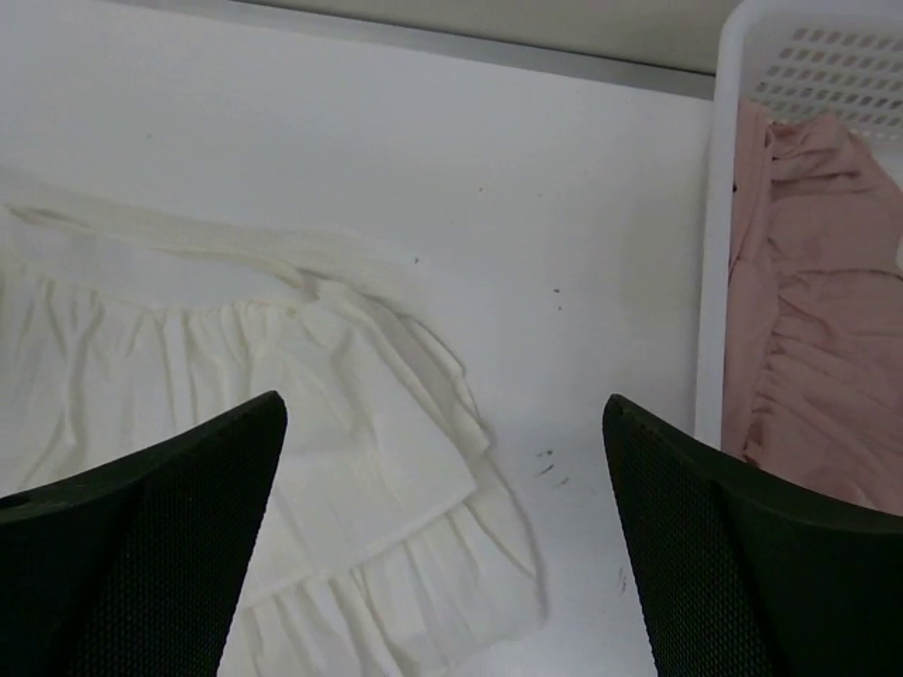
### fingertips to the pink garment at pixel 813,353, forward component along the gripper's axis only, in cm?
Around 12.2 centimetres forward.

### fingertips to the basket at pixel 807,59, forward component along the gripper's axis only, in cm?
Around 28.0 centimetres forward.

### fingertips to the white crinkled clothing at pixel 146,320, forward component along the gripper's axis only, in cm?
Around 15.9 centimetres forward.

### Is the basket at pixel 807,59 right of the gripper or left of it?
Should be right.

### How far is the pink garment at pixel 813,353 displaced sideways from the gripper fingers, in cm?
Something like 21.2 centimetres to the right.

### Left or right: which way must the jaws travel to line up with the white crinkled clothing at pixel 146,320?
Left.

